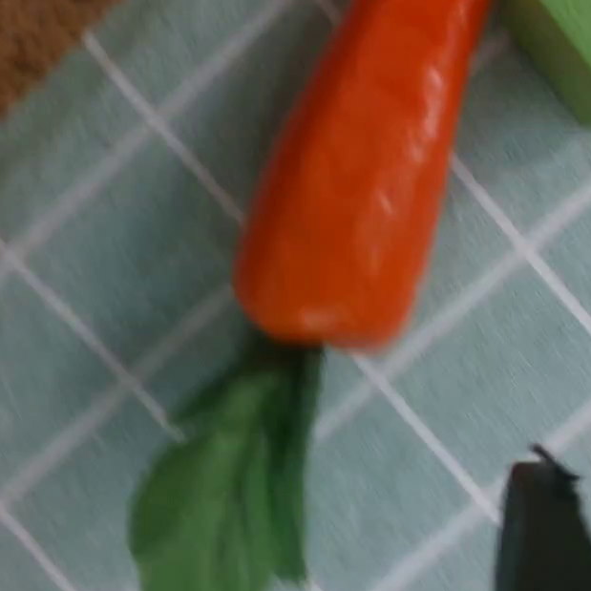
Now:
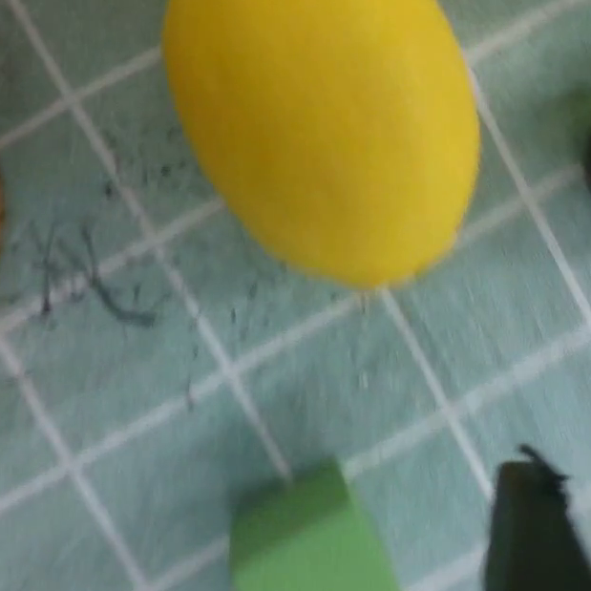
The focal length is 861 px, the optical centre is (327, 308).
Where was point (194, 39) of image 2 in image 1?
out of view
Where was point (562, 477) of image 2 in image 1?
on the gripper
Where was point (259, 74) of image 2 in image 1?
out of view
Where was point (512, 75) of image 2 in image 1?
out of view
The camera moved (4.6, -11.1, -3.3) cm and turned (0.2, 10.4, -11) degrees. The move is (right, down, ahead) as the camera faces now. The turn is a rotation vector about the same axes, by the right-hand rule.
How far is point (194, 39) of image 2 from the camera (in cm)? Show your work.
In image 1: out of view, so can't triangulate
Depth ≈ 18.9 cm
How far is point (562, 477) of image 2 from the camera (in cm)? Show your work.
In image 1: it moves with the camera, so can't triangulate
Depth ≈ 25.7 cm
